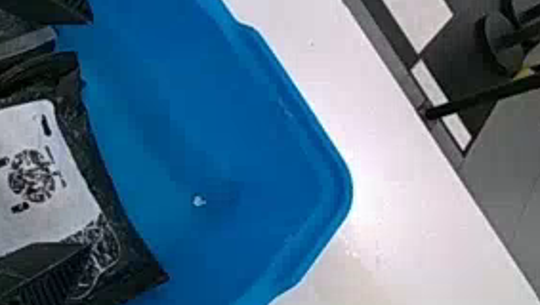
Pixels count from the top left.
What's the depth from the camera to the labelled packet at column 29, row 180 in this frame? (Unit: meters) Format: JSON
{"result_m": 0.194}
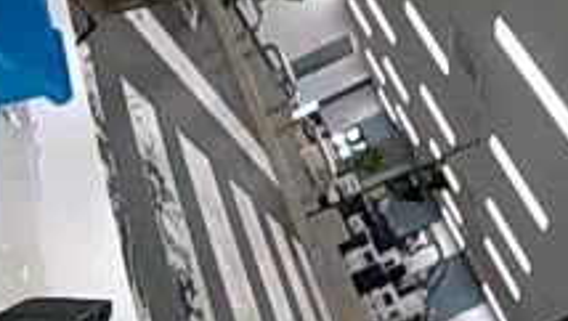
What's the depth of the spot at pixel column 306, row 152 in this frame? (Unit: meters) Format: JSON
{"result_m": 7.989}
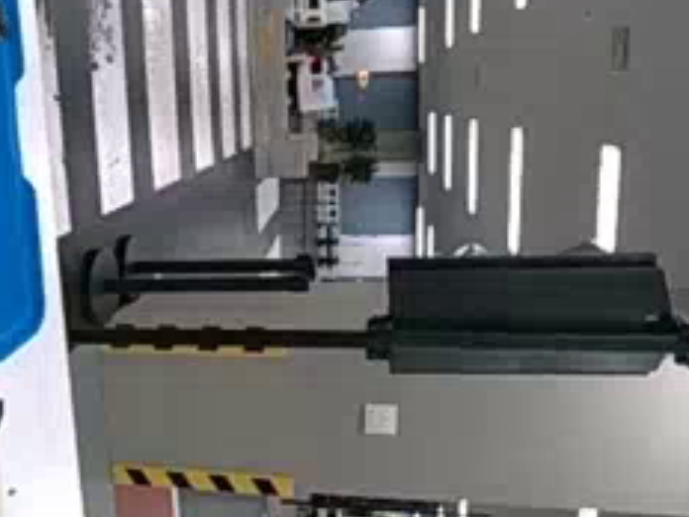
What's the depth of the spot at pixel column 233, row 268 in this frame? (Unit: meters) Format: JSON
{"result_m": 2.833}
